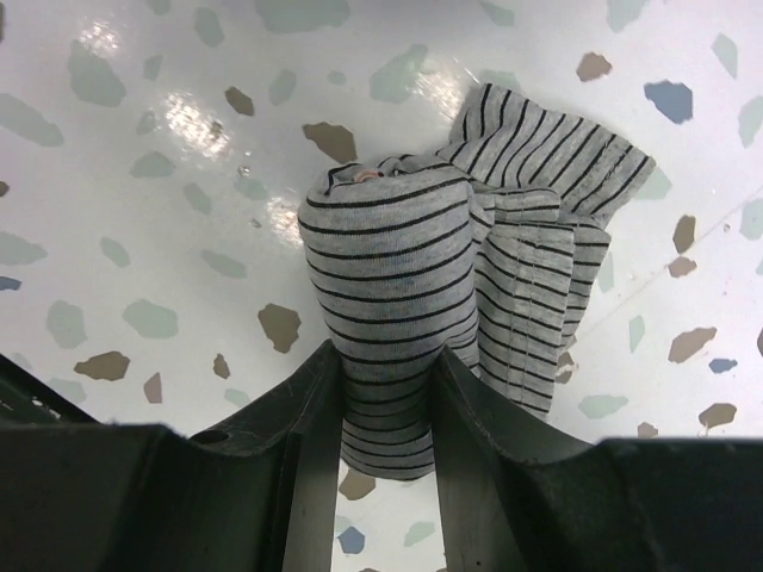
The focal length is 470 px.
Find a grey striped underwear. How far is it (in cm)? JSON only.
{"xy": [467, 249], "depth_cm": 12.0}
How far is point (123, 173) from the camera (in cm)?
15.4
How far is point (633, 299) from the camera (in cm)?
17.8
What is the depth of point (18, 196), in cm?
15.4
